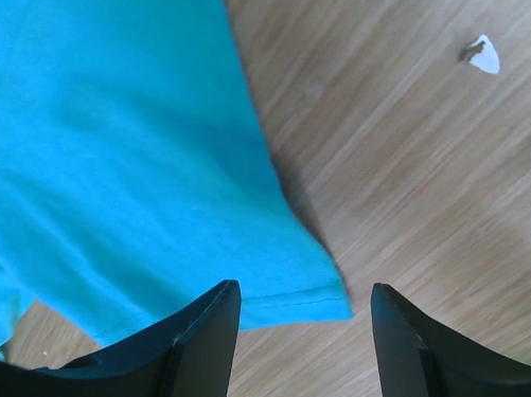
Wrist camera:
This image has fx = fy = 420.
What distance is the small white scrap seen at x=482, y=55 from the camera at?
137 mm
Actual length of the small white scrap seen at x=482, y=55, please.
14 mm
